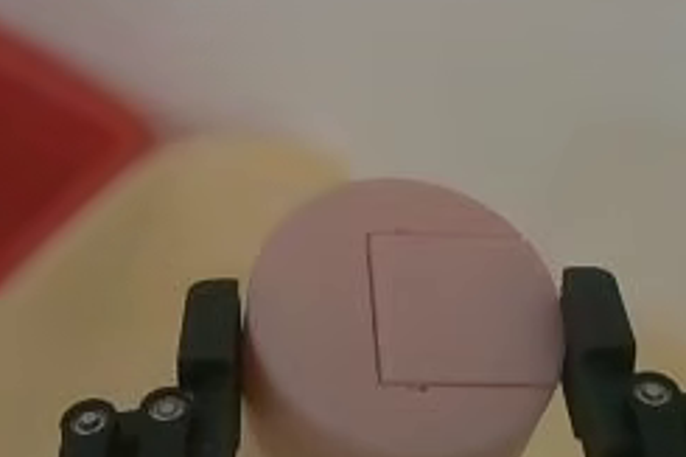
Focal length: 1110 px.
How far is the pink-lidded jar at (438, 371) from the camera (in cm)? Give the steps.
True span ≈ 4.4 cm
Opposite edges: (246, 370), (557, 373)
Span in the image = sqrt((557 - 246)^2 + (373 - 370)^2) = 311 px
Distance = focal length * true span / span in the image = 1110 * 4.4 / 311 = 15.7 cm
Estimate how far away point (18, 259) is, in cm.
27.4
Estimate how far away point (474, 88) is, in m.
0.306
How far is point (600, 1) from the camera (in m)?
0.278
